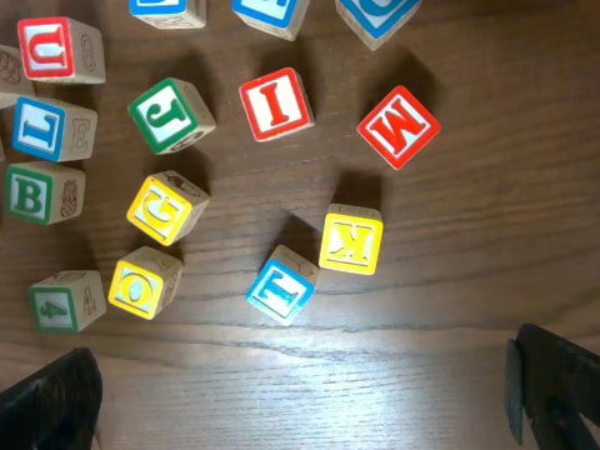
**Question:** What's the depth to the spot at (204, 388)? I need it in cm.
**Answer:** 28.2cm

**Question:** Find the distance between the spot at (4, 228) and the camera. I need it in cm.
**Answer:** 27.3cm

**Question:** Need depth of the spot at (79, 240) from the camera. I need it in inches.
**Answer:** 10.6in

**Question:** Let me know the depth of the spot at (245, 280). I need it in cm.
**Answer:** 25.9cm

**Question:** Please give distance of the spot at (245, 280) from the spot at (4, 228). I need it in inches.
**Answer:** 6.8in

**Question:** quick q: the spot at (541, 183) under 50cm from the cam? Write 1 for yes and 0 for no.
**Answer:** 1

